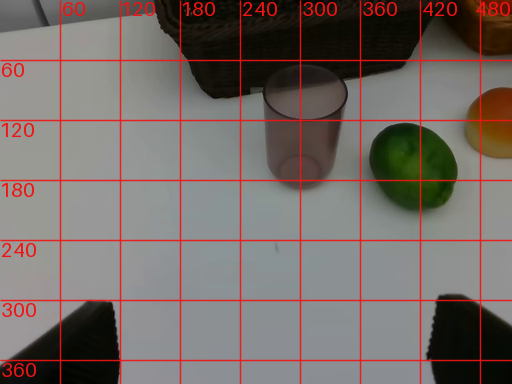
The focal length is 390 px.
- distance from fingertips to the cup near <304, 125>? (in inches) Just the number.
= 8.8
